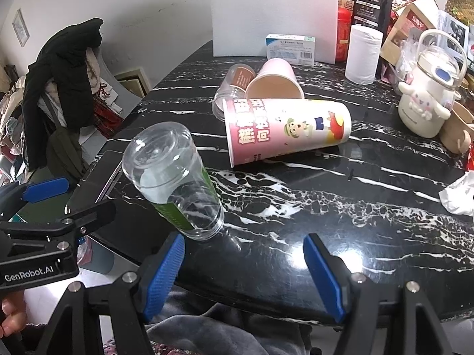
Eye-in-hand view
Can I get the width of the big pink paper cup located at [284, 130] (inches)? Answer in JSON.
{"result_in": 2.7}

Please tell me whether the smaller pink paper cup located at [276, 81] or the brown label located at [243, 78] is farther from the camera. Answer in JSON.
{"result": "brown label"}

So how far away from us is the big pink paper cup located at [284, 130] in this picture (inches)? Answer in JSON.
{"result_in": 8.9}

